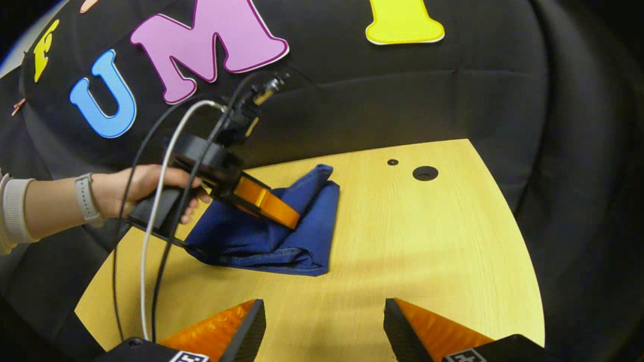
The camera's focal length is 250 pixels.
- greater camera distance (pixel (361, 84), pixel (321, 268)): pixel (361, 84)
